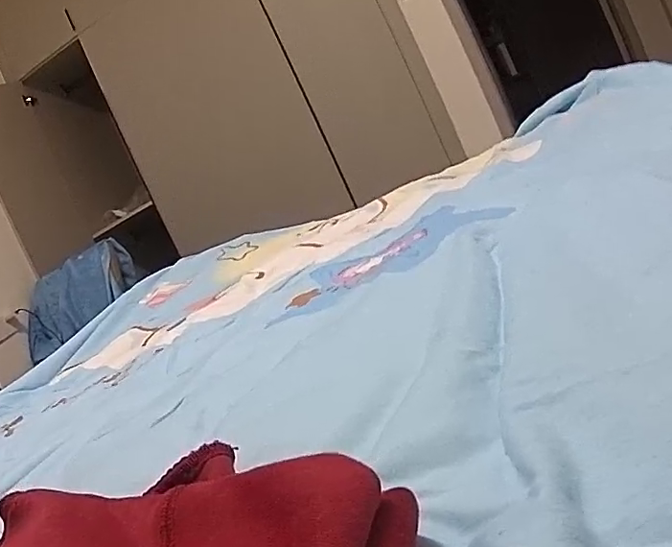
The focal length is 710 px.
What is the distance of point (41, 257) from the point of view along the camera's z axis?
299.0 centimetres

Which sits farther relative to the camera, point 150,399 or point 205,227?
point 205,227

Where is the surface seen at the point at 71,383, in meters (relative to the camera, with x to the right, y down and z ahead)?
(-0.450, 0.169, 1.138)

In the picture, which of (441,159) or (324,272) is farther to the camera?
(441,159)

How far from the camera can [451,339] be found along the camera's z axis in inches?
15.45

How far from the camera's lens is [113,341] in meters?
1.379

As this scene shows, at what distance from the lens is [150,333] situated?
4.262ft

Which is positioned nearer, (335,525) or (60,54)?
(335,525)

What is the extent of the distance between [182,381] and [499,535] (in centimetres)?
50.5

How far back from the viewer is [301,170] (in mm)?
2938

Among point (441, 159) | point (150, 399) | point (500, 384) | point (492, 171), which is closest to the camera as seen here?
point (500, 384)

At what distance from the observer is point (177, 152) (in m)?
3.046

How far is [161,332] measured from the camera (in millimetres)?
1251

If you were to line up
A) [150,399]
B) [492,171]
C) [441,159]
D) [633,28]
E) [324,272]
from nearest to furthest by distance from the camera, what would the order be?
[150,399]
[324,272]
[492,171]
[441,159]
[633,28]

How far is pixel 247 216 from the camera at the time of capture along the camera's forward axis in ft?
9.963

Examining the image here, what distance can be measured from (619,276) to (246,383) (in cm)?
28.8

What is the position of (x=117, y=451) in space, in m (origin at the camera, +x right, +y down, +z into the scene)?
(-0.173, 0.133, 0.528)

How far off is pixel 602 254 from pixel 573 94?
1.134 meters

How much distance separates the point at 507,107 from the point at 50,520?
9.200 feet

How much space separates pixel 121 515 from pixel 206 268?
1436mm

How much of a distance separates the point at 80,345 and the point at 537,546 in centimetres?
140.1

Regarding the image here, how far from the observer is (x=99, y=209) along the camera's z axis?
3.426m

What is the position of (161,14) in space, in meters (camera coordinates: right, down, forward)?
(-0.761, -1.159, 2.920)
